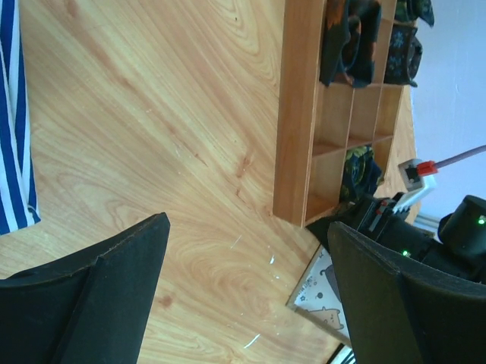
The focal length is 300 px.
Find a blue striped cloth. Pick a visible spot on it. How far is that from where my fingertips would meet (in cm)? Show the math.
Where the fingertips would meet: at (246, 221), depth ≈ 14.9 cm
Blue striped cloth: at (19, 208), depth ≈ 18.3 cm
Forward = object depth - fingertip depth = 18.3 - 14.9 = 3.4 cm
Right of the fingertips ≈ -14.2 cm
Down from the fingertips ≈ -0.3 cm
Distance = √(forward² + right² + down²) = √(3.4² + (-14.2)² + (-0.3)²) = 14.6 cm
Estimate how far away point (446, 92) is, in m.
0.591
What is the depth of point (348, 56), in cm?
32.5
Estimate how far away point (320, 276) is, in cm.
50.4
